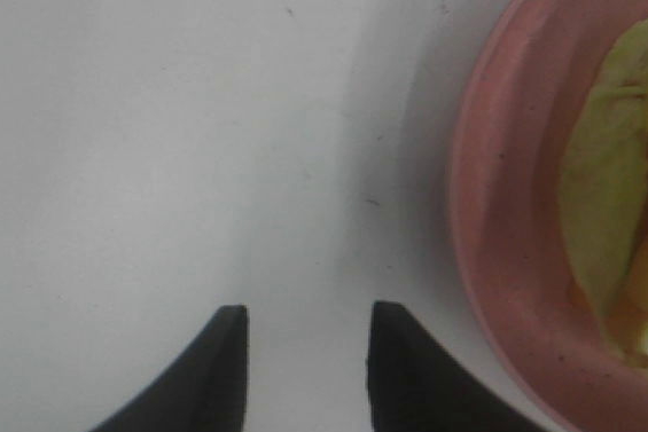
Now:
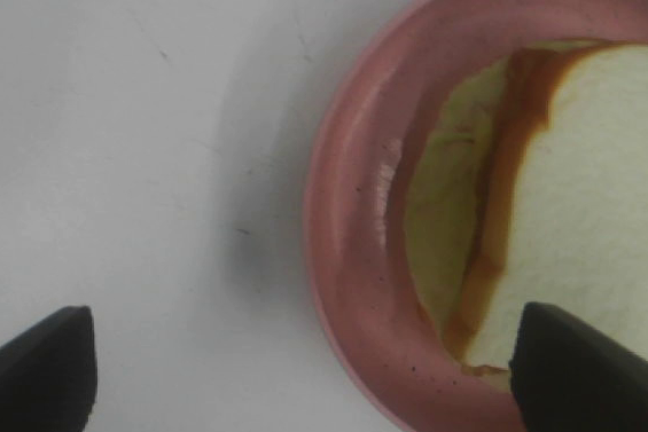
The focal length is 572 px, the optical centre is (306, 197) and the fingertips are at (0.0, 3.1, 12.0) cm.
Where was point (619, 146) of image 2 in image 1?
out of view
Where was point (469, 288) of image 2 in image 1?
[639, 266]
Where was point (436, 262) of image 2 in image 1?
[597, 238]
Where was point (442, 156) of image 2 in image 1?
[605, 114]
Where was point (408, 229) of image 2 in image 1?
[564, 200]
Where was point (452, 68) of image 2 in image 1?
[613, 17]
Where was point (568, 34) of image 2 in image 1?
out of view
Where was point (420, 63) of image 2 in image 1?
[576, 11]
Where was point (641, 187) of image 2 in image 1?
out of view
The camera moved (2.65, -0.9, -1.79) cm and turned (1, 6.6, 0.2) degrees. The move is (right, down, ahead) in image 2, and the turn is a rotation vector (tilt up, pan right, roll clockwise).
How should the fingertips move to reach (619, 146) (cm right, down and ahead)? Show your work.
Same point in image 1: out of view, so can't triangulate
Estimated depth ≈ 21.4 cm
Right of the camera = (x - centre x) × depth / focal length = (619 - 306) × 21.4 / 572 = 11.7 cm
Down from the camera = (y - centre y) × depth / focal length = (146 - 197) × 21.4 / 572 = -1.9 cm
From the fingertips = (right, down, depth) - fingertips = (11.7, -1.9, 21.4) - (0.0, 3.1, 12.0) = (11.7, -5.0, 9.4) cm
Between the fingers? no
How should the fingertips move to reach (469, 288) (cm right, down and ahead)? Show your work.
Same point in image 1: (639, 266)
Lens distortion: small
Without the rotation = (639, 266) rotated by (-1, -6.6, -0.2) degrees = (557, 271)
Disparity in x = 557 - 469 = 88 px
Pixels from centre = 557 - 306 = 251 px
Depth = (focal length × move right - pixels from centre × move ahead) / disparity = (572 × 2.65 - 251 × (-1.79)) / 88 = (1515.8 - (-449.29)) / 88 = 1965.09 / 88 = 22.3 cm
Right of the camera = (x - centre x) × depth / focal length = (469 - 306) × 22.3 / 572 = 6.4 cm
Down from the camera = (y - centre y) × depth / focal length = (288 - 197) × 22.3 / 572 = 3.5 cm
From the fingertips = (right, down, depth) - fingertips = (6.4, 3.5, 22.3) - (0.0, 3.1, 12.0) = (6.4, 0.4, 10.3) cm
Between the fingers? no
